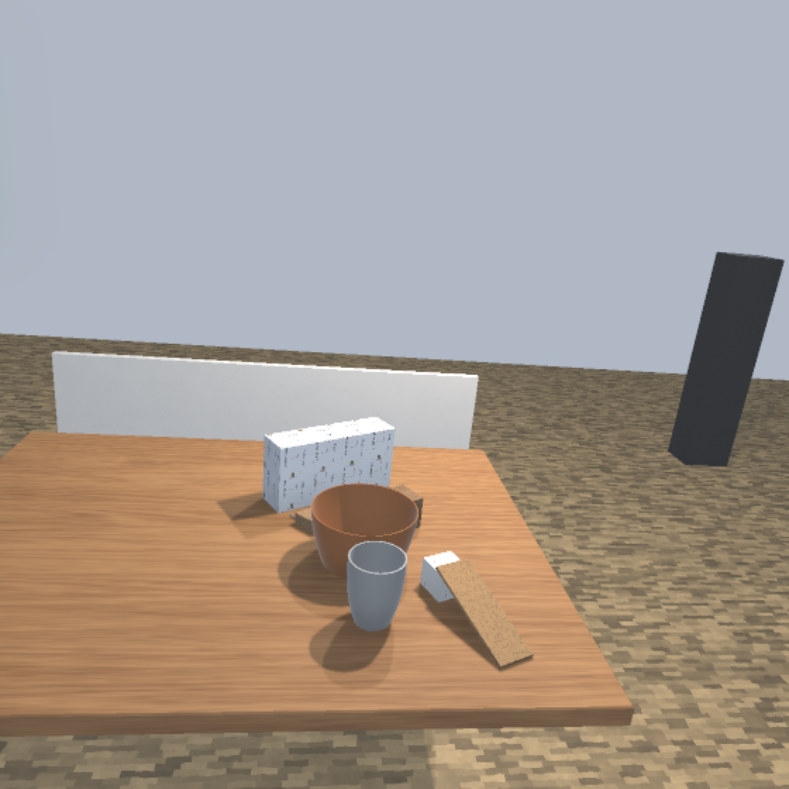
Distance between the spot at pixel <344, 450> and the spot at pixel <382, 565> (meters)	0.316
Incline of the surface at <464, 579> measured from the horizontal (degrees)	17
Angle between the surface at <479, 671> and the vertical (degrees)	90
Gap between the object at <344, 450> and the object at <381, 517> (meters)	0.099
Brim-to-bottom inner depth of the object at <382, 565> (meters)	0.093
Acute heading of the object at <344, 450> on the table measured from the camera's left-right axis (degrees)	35
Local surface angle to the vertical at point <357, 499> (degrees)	9
